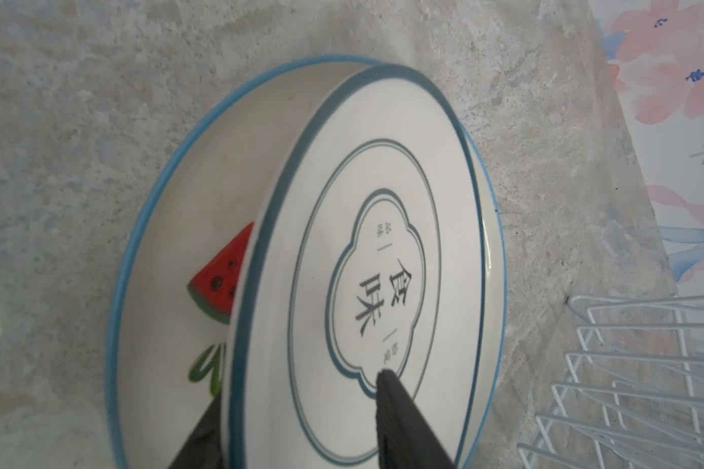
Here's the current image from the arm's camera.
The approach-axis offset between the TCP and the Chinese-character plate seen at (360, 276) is 2 inches.
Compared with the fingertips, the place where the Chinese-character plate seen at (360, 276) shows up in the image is higher.
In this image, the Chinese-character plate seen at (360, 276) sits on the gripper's right.
